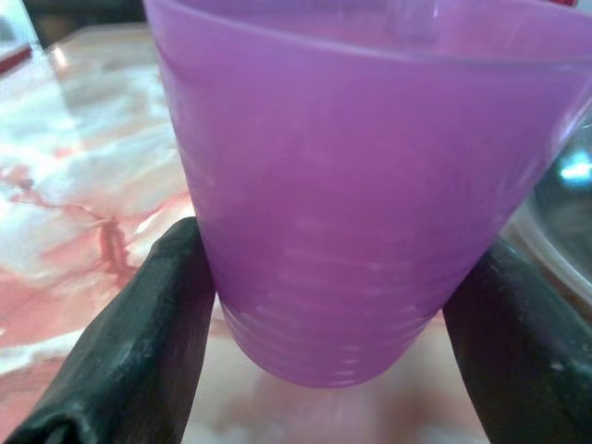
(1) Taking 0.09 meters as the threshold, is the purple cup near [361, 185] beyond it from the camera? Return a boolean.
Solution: False
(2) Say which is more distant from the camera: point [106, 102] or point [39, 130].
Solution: Point [106, 102]
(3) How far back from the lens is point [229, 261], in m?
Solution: 0.068 meters
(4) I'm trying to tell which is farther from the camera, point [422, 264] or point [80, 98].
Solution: Point [80, 98]
